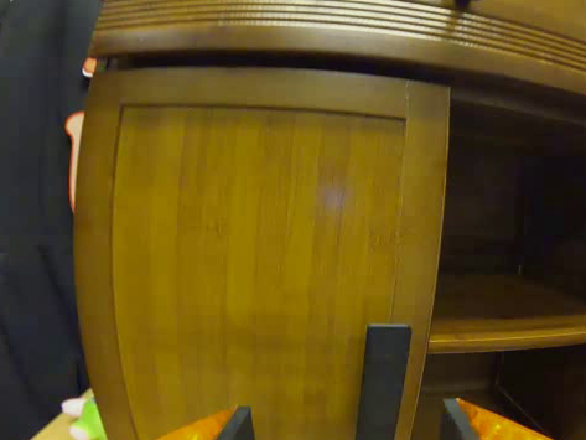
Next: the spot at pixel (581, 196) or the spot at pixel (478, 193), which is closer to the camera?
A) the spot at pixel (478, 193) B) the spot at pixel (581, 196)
B) the spot at pixel (581, 196)

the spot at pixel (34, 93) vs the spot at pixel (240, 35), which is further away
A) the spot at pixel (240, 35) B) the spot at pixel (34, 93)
B) the spot at pixel (34, 93)

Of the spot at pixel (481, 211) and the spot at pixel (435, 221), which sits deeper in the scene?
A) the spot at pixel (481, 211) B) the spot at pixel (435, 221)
A) the spot at pixel (481, 211)

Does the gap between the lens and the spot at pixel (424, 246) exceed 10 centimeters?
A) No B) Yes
B) Yes

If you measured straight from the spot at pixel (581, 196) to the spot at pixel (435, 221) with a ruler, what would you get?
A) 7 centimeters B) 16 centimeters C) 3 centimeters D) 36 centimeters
D) 36 centimeters

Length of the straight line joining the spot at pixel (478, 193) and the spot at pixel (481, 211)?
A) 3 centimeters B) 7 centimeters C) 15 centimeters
A) 3 centimeters

